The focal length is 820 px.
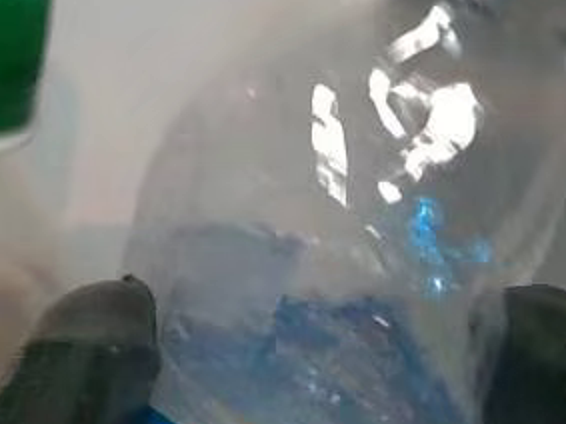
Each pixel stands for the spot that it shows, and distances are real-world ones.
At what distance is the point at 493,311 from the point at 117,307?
42mm

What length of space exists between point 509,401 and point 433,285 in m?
0.015

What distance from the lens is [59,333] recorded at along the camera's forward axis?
8.3cm

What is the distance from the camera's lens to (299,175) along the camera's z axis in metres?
0.096

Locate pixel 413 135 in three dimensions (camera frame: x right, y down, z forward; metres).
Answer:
(0.015, -0.009, 0.093)

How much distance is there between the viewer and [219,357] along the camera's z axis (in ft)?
0.291

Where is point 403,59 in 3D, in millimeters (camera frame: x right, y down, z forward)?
(15, -19, 100)

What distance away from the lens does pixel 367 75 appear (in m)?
0.102

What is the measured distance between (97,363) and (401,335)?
1.30 inches

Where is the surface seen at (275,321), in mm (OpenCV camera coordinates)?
(-1, 12, 88)

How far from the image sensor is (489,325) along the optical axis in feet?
0.296

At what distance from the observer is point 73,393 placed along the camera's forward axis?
0.234 feet

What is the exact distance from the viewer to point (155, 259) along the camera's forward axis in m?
0.099

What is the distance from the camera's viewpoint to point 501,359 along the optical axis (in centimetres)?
8.9

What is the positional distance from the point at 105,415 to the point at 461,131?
0.167ft

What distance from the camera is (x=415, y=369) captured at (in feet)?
0.295

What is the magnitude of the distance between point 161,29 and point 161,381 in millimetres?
62
